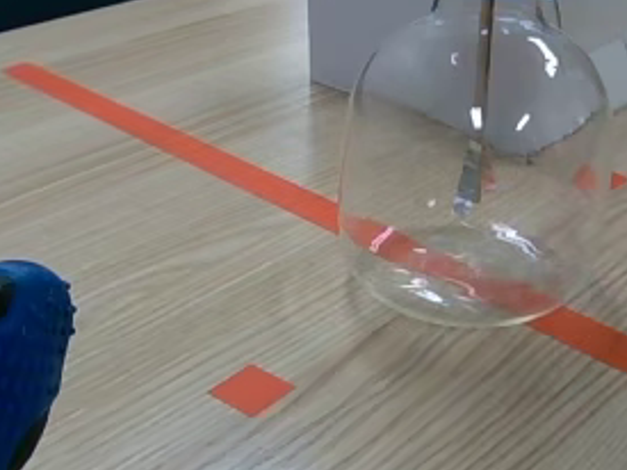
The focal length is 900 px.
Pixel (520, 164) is 6.6 cm above the table.
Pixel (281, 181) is 0.0 cm above the table.
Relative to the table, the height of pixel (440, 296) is 2.1 cm.
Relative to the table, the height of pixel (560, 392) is 0.0 cm.
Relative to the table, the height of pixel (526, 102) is 8.2 cm.
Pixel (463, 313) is 1.5 cm above the table.
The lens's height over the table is 18.1 cm.
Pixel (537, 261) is 3.5 cm above the table.
